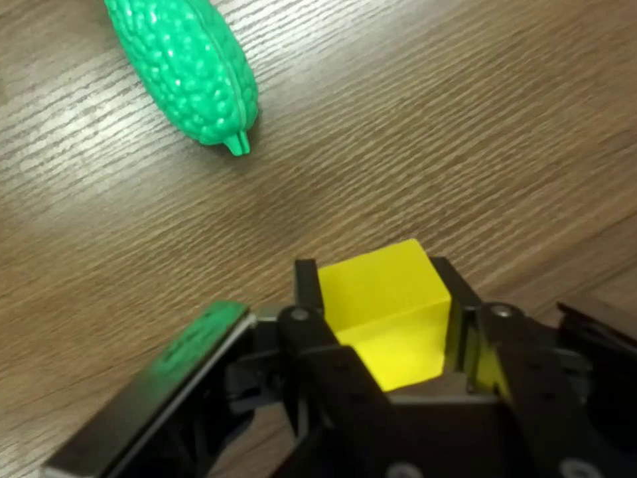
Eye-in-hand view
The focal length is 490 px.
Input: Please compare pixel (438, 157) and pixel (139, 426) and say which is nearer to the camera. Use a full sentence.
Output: Comparing pixel (438, 157) and pixel (139, 426), the smaller distance from the camera belongs to pixel (139, 426).
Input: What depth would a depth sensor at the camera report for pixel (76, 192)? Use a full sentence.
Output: The estimated depth of pixel (76, 192) from the camera is 22.4 cm.
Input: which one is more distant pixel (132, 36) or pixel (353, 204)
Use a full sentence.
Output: Comparing pixel (132, 36) with pixel (353, 204), the object at greater depth is pixel (353, 204).
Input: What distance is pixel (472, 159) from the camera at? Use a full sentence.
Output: Looking through the camera, pixel (472, 159) is about 24.3 cm away.
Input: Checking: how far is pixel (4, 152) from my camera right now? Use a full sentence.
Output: Along the camera's viewing axis, pixel (4, 152) is 22.0 cm out.
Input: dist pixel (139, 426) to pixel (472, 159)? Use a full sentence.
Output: The segment joining pixel (139, 426) and pixel (472, 159) has a length of 20.4 cm.
